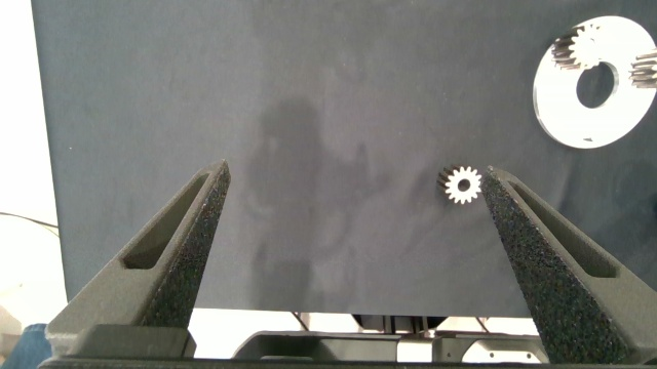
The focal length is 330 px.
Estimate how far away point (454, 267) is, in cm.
41.2
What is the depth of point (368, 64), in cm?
35.2
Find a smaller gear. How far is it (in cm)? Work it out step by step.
Pixel: (459, 179)
Edge pixels: (458, 202), (460, 166)
Span in the image = sqrt((460 - 458)^2 + (202 - 166)^2) = 36 px
Actual span ≈ 4.0 cm
Depth = focal length * actual span / span in the image = 330 * 4.0 / 36 = 36.7 cm
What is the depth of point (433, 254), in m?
0.407
